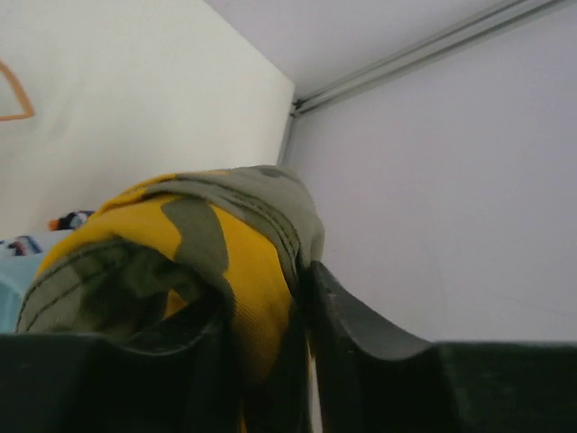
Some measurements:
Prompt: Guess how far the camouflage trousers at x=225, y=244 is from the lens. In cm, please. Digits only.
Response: 11.3

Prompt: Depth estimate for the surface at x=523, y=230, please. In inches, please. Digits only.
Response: 15.7

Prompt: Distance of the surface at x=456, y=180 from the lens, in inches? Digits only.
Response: 19.0

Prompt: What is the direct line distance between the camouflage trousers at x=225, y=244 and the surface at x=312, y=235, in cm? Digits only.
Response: 4.6

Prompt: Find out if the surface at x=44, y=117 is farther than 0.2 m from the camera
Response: yep

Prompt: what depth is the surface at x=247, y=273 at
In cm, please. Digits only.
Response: 11.1

